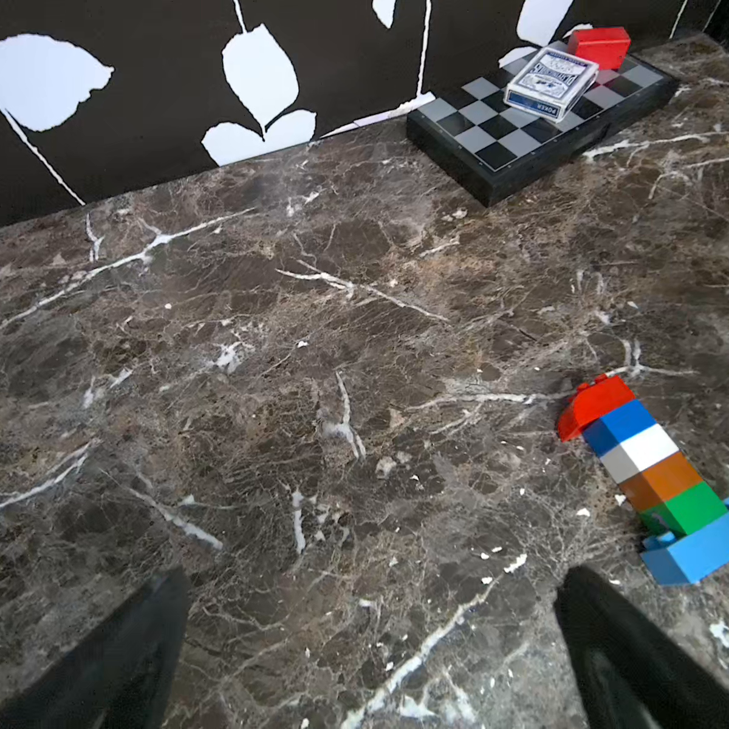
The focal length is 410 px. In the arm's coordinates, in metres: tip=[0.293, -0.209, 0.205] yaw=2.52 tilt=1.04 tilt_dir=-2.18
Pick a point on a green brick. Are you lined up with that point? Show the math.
Green brick: at (694, 507)
Going straight down, the gripper lands at: (376, 615)
Gap right in the picture: about 0.193 m
Gap up in the picture: about 0.050 m
Picture right, in the arm's axes = (cos(yaw), sin(yaw)) = (cos(2.52), sin(2.52)) = (-0.813, 0.582)
Picture up, in the arm's axes = (-sin(yaw), cos(yaw)) = (-0.582, -0.813)
Move = gap right * picture right + gap up * picture up = 0.193 * (-0.813, 0.582) + 0.050 * (-0.582, -0.813) = (-0.186, 0.072) m
Target = tip + move = (0.293, -0.209) + (-0.186, 0.072) = (0.107, -0.137) m
Distance to move = sqrt((-0.186)^2 + 0.072^2) = 0.199 m
Lined up (within 0.02 m)? 0.199 >= 0.02, so no
